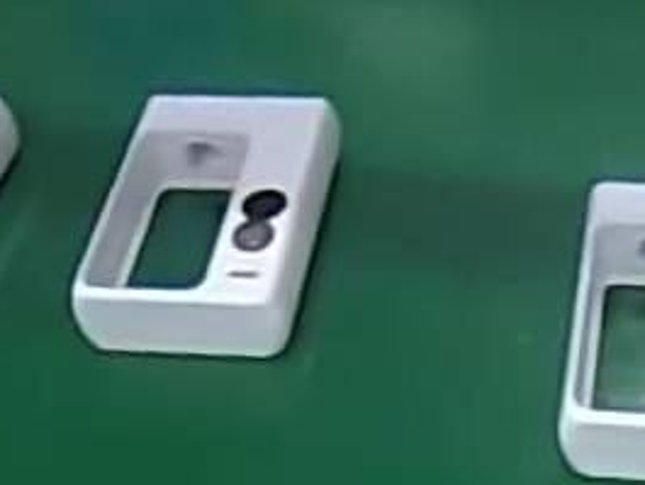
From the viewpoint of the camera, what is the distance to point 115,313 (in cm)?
47.2

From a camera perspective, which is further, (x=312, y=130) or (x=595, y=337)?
(x=312, y=130)

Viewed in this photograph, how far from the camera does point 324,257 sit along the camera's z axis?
20.08 inches

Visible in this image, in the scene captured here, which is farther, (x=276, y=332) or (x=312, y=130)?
(x=312, y=130)

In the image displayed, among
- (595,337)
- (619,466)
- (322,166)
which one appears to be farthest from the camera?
(322,166)

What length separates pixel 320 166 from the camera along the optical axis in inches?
19.85

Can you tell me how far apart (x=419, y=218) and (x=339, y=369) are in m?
0.056

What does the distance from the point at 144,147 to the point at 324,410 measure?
0.343ft

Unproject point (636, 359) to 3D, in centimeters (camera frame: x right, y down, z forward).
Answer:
(9.7, 3.6, 47.8)

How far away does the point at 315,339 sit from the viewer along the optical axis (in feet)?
1.667

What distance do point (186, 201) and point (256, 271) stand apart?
3.36 inches

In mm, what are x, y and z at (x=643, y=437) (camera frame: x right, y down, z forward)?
(86, 52, 412)

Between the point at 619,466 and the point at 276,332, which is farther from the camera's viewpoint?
the point at 276,332

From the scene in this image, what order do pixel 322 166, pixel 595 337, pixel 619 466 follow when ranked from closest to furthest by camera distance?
pixel 619 466 < pixel 595 337 < pixel 322 166

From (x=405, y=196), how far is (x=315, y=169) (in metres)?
0.035

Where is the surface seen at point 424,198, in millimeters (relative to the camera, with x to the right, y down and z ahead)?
(34, -14, 516)

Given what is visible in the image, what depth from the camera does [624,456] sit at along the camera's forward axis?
41.4 cm

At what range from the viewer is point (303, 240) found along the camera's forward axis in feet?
1.584

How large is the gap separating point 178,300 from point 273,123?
0.265 feet

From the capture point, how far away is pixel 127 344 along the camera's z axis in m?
0.473

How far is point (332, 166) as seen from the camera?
20.14 inches

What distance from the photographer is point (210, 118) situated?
526mm

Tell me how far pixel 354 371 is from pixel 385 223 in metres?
0.049
